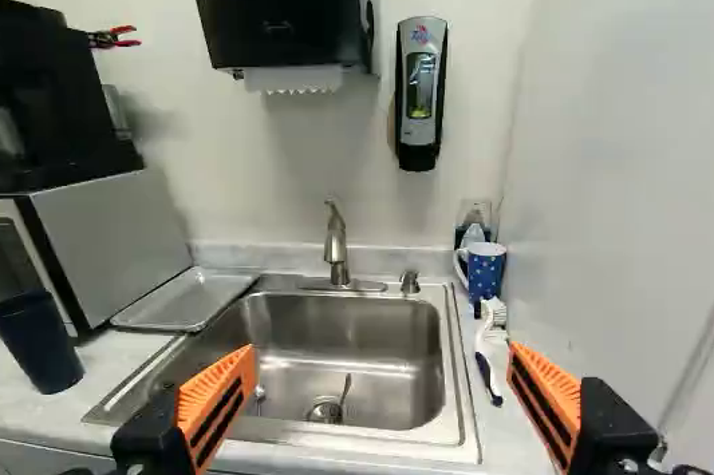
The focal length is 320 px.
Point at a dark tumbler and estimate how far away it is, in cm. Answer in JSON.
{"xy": [36, 341], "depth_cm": 52.0}
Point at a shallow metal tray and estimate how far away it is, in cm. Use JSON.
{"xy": [186, 299], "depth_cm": 85.5}
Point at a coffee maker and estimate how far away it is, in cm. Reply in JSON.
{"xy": [26, 94], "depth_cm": 60.1}
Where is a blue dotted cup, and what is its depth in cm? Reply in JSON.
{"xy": [486, 270], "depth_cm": 73.2}
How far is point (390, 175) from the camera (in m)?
0.87
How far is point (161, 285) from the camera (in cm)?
87.8
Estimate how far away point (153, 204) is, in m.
0.83
